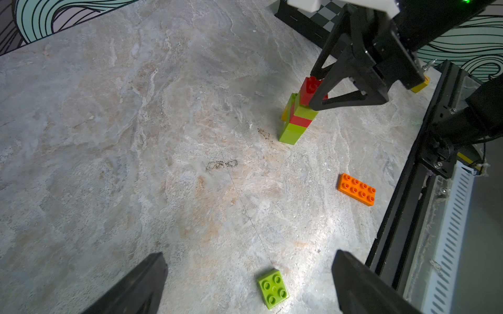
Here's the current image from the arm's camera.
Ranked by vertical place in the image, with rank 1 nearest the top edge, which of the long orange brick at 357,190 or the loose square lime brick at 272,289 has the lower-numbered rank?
The long orange brick
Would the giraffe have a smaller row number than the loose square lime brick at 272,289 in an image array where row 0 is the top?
Yes
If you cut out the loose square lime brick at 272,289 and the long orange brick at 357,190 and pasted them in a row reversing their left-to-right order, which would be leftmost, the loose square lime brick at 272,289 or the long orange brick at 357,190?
The long orange brick
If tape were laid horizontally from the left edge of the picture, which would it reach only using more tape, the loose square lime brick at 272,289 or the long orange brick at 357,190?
The long orange brick
